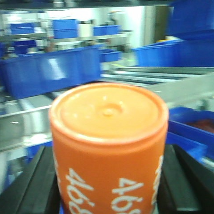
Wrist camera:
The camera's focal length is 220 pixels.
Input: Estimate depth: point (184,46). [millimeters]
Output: 1335 mm
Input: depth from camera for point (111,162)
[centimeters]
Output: 7.3 cm
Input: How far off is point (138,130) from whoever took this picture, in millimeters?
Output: 75 mm
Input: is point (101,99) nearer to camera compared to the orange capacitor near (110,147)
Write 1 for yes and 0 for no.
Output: 0
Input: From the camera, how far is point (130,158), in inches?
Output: 2.9 in
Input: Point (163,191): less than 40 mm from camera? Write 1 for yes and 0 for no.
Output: 0
